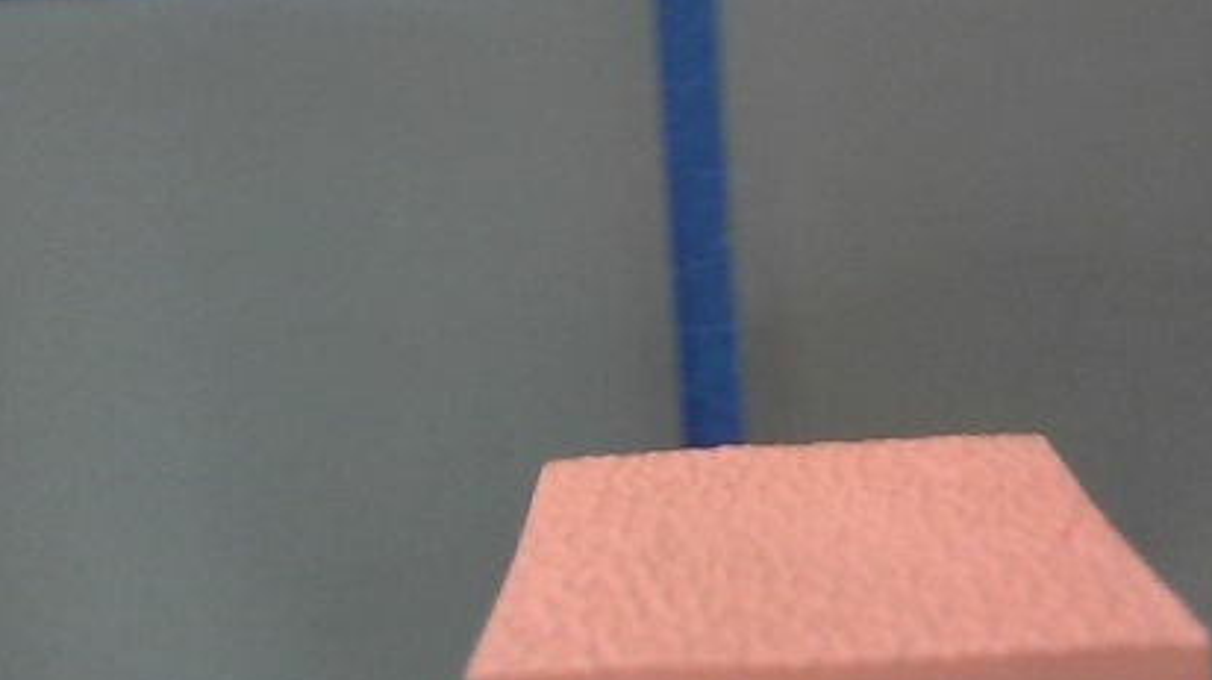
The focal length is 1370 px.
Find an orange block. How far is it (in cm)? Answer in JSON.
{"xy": [889, 663], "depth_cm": 10.6}
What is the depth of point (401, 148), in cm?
21.5
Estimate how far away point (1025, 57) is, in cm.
20.6
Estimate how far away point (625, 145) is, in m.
0.212
